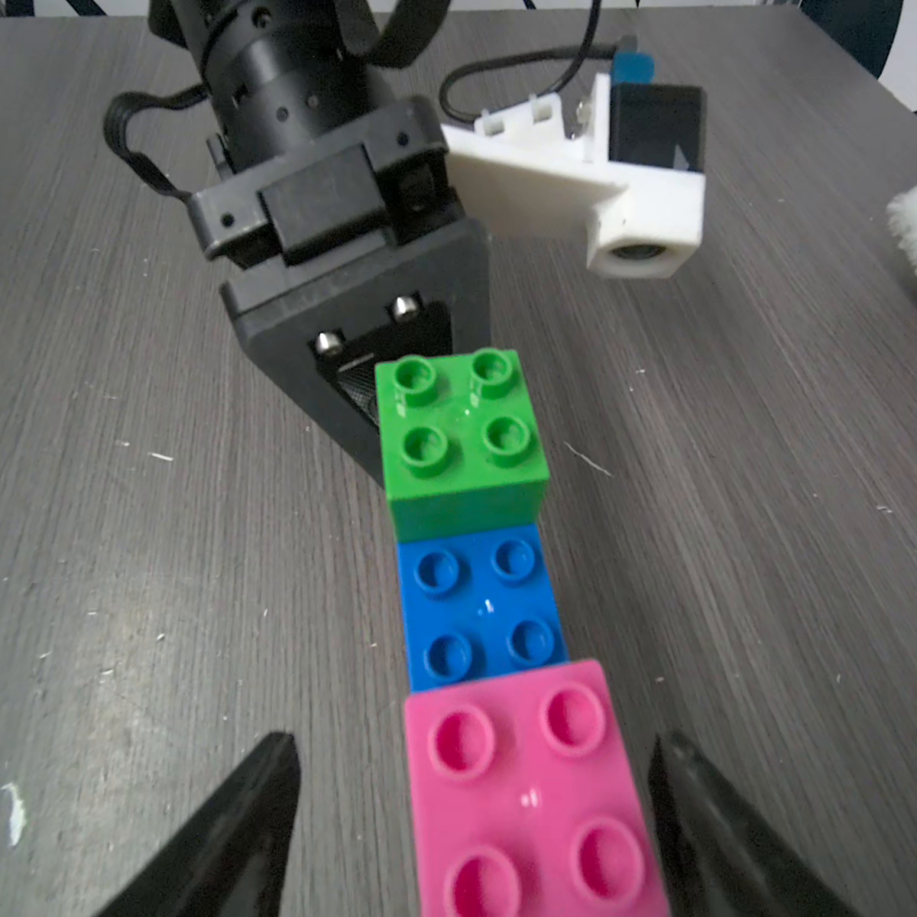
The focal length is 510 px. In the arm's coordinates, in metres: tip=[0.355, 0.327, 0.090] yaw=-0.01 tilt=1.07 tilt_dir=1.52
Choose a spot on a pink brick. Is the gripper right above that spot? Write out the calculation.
Pink brick: at (527, 794)
Spot straight below the gripper: (495, 755)
Error right in the picture ≈ 0.003 m
Error up in the picture ≈ -0.007 m
Picture right, in the arm's axes = (cos(yaw), sin(yaw)) = (cos(-0.01), sin(-0.01)) = (1.000, -0.010)
Picture up, in the arm's axes = (-sin(yaw), cos(yaw)) = (0.010, 1.000)
Move = error right * picture right + error up * picture up = 0.003 * (1.000, -0.010) + (-0.007) * (0.010, 1.000) = (0.003, -0.007) m
New position = tip + move = (0.355, 0.327) + (0.003, -0.007) = (0.358, 0.320) m
Distance to move = sqrt(0.003^2 + (-0.007)^2) = 0.008 m
Lined up (within 0.02 m)? 0.008 < 0.02, so yes
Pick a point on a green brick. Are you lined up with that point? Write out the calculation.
Green brick: at (460, 435)
Spot straight below the gripper: (495, 755)
Error right in the picture ≈ -0.009 m
Error up in the picture ≈ 0.050 m
Picture right, in the arm's axes = (cos(yaw), sin(yaw)) = (cos(-0.01), sin(-0.01)) = (1.000, -0.010)
Picture up, in the arm's axes = (-sin(yaw), cos(yaw)) = (0.010, 1.000)
Move = error right * picture right + error up * picture up = -0.009 * (1.000, -0.010) + 0.050 * (0.010, 1.000) = (-0.008, 0.050) m
New position = tip + move = (0.355, 0.327) + (-0.008, 0.050) = (0.347, 0.377) m
Distance to move = sqrt((-0.008)^2 + 0.050^2) = 0.051 m
Lined up (within 0.02 m)? 0.051 >= 0.02, so no
